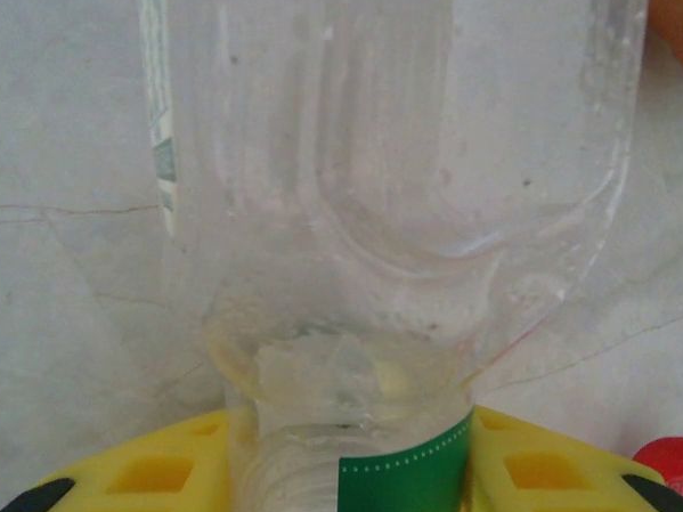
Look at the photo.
**Work out how far pixel [115, 227] is from the camera's viewpoint. Use metres. Reply in plain English.**
Roughly 0.08 meters from the viewpoint.

**Please report how much more distance separates the camera from pixel [576, 160] than from pixel [172, 287]. Use metres. Reply in plain English.**
Pixel [576, 160] sits 0.03 meters further back.

**Could you estimate how far pixel [501, 368] is from the camera in metres? Reply in plain English.**
It's roughly 0.11 meters from the lens.

